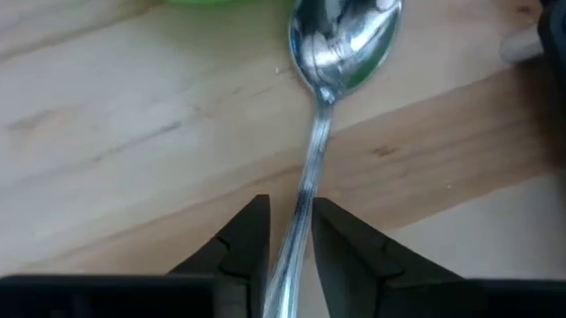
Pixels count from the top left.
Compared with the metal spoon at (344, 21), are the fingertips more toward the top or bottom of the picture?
Bottom.
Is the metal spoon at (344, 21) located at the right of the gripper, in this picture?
Yes.
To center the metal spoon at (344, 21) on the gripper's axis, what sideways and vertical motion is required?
Right: 1.8 centimeters, then up: 5.9 centimeters.
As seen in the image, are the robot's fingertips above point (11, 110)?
No.
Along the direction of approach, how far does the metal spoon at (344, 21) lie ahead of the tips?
2.7 centimeters.
